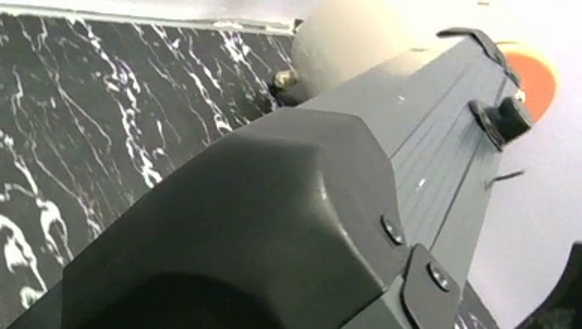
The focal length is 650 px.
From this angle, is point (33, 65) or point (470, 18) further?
point (470, 18)

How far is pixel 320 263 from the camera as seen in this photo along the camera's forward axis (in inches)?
3.51

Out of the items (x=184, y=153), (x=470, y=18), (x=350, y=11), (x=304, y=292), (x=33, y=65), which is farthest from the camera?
(x=350, y=11)

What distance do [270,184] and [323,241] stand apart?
0.42 inches

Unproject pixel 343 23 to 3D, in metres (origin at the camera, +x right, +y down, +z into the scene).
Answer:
(0.053, -0.153, 0.747)

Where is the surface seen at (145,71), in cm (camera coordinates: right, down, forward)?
(-14.0, -9.0, 61.9)

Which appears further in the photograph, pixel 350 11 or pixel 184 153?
pixel 350 11

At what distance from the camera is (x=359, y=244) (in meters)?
0.093

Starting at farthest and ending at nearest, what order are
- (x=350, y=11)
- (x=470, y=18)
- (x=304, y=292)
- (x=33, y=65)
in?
(x=350, y=11) > (x=470, y=18) > (x=33, y=65) > (x=304, y=292)

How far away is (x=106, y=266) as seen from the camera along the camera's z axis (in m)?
0.093

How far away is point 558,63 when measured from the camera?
95.9cm

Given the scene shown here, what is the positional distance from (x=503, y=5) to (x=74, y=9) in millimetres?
432

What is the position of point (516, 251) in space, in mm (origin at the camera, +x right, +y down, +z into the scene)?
(319, 129, 998)

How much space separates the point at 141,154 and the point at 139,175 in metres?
0.026

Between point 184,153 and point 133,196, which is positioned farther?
point 184,153

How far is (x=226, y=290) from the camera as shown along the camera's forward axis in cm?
8.7

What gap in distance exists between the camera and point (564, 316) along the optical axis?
489 millimetres

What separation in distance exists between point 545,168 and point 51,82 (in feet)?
2.365

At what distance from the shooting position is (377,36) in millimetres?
715

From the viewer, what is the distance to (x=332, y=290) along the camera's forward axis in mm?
90

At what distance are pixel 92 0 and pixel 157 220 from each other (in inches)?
22.11

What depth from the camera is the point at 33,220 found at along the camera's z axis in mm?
399
